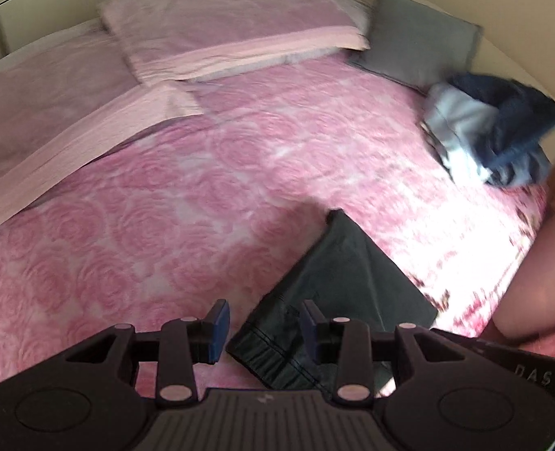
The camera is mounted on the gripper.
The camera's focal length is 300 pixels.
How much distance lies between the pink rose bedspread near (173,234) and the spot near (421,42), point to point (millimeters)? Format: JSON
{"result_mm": 999}
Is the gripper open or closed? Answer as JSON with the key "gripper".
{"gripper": "open"}
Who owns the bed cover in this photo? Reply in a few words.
Can't tell from the photo.
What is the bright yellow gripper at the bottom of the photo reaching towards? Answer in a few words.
The gripper is black, not yellow; it's by a dark cloth.
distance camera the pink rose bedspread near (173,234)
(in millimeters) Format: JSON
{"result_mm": 526}
